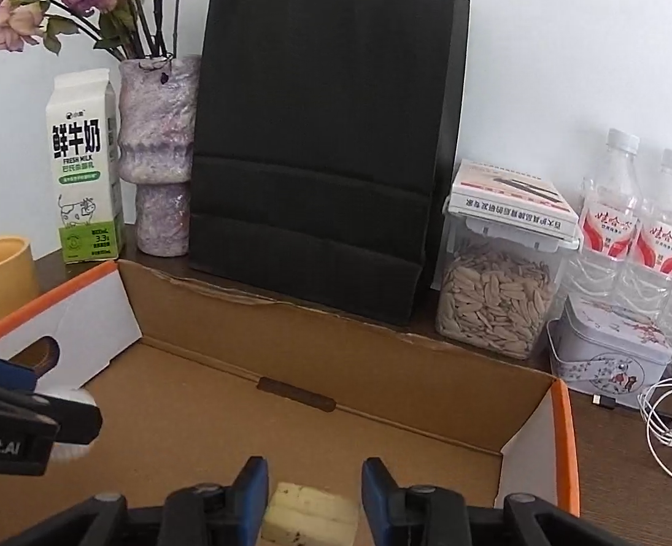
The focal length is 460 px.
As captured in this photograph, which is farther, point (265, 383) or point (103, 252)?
point (103, 252)

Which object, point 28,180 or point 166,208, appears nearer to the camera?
point 166,208

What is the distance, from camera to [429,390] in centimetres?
26.9

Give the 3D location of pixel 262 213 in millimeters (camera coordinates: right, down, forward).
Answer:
(-72, -60, 448)

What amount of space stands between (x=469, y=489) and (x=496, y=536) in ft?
0.590

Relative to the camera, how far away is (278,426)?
0.904 feet

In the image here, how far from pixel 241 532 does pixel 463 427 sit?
0.217 meters

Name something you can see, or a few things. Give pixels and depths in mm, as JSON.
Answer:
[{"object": "pale yellow block", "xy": [310, 522], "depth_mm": 118}]

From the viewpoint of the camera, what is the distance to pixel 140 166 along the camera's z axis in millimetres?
467

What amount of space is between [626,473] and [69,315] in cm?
41.7

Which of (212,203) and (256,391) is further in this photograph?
(212,203)

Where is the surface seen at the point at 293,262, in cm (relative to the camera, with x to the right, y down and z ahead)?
(-4.2, -1.0, 44.8)

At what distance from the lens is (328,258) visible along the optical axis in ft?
1.415

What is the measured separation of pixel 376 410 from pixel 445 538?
224 millimetres

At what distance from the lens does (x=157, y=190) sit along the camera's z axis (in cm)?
49.3

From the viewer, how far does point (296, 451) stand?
25.8cm

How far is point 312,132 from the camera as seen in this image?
1.321ft

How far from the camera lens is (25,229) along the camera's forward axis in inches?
31.37
